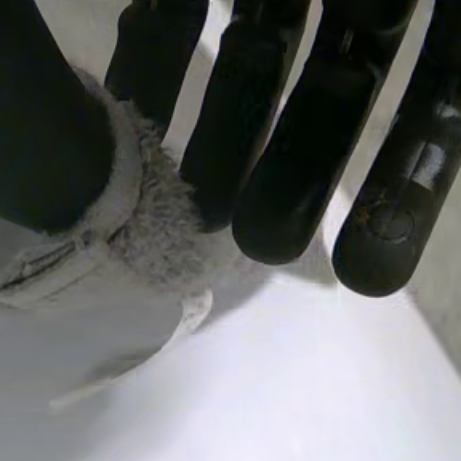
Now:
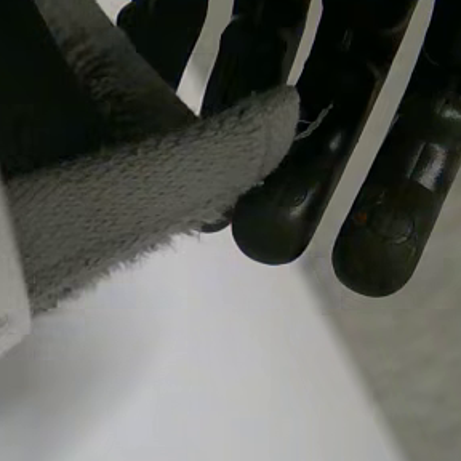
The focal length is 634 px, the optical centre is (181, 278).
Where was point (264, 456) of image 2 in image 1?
out of view
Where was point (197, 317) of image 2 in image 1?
[363, 385]
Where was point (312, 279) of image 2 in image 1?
[445, 344]
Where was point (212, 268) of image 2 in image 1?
[366, 341]
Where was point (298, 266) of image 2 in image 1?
[430, 333]
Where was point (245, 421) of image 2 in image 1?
out of view
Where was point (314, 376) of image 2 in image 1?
[458, 435]
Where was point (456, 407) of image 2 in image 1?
out of view
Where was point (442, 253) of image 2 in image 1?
out of view
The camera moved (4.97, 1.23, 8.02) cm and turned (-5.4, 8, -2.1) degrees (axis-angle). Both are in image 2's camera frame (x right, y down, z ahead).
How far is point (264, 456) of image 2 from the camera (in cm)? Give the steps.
Match in image 1: out of view, so can't triangulate
Depth ≈ 35.3 cm
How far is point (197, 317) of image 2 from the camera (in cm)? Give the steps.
Match in image 1: (363, 385)
Lens distortion: small
Corrected for the turn = (363, 385) rotated by (5.4, -8, 2.1) degrees = (266, 327)
Shift in x = 266 − 197 = 69 px
Pixels from centre = 266 − 181 = 85 px
Depth = (focal length × move right − pixels from centre × move ahead) / shift = (634 × 4.97 − 85 × 8.02) / 69 = (3150.98 − 681.7) / 69 = 2469.28 / 69 = 35.8 cm
